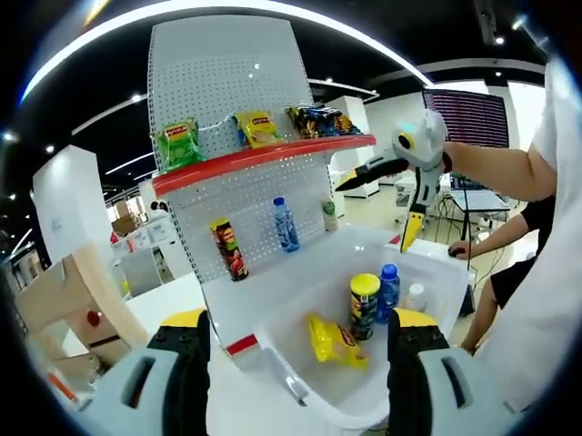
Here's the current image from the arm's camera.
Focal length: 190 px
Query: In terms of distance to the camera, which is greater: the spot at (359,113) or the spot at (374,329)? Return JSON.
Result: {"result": "spot at (359,113)"}
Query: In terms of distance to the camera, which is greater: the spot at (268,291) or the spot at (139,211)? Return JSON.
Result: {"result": "spot at (139,211)"}
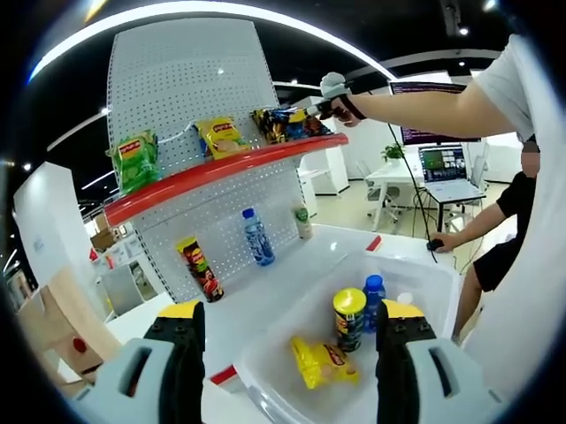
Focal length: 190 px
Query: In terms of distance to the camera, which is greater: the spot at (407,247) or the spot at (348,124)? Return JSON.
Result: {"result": "spot at (407,247)"}
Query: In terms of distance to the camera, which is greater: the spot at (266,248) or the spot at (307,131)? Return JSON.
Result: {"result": "spot at (266,248)"}
